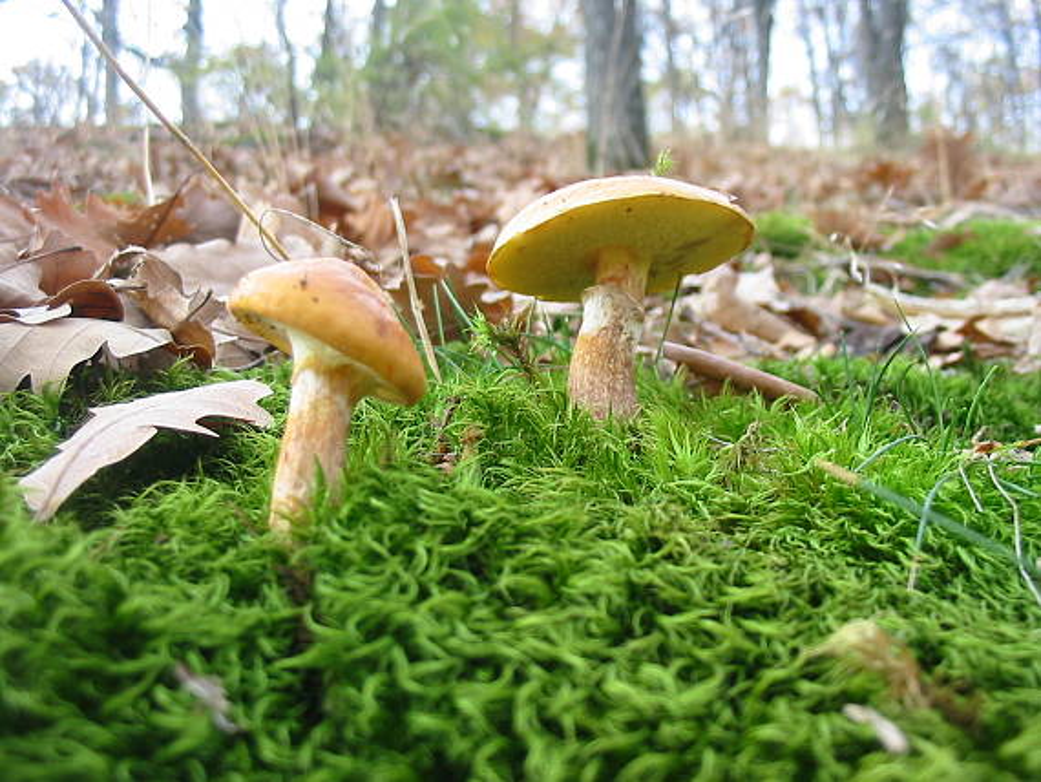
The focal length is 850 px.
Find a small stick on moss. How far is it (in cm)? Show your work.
Position in the image: (413, 287)
Edge pixels: (391, 196), (439, 382)
Apparent size = √((439 − 391)² + (382 − 196)²) = 192 px
True size ≈ 5.5 cm
Depth = focal length × true size / apparent size = 850 × 5.5 / 192 = 24.3 cm
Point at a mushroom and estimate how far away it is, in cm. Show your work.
Position in the image: (324, 364)
Edge pixels: (291, 528), (327, 258)
Apparent size = √((327 − 291)² + (528 − 258)²) = 272 px
True size ≈ 5.4 cm
Depth = focal length × true size / apparent size = 850 × 5.4 / 272 = 16.9 cm
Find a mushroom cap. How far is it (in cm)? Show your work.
Position in the image: (616, 221)
Edge pixels: (492, 253), (747, 216)
Apparent size = √((747 − 492)² + (253 − 216)²) = 258 px
True size ≈ 7.3 cm
Depth = focal length × true size / apparent size = 850 × 7.3 / 258 = 24.1 cm
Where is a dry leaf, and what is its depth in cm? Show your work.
Position in the image: (136, 433)
Edge pixels: (21, 485), (260, 382)
Apparent size = √((260 − 21)² + (485 − 382)²) = 260 px
True size ≈ 5.6 cm
Depth = focal length × true size / apparent size = 850 × 5.6 / 260 = 18.3 cm
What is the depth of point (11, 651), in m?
0.129
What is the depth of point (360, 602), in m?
0.147
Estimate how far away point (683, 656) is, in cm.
14.9
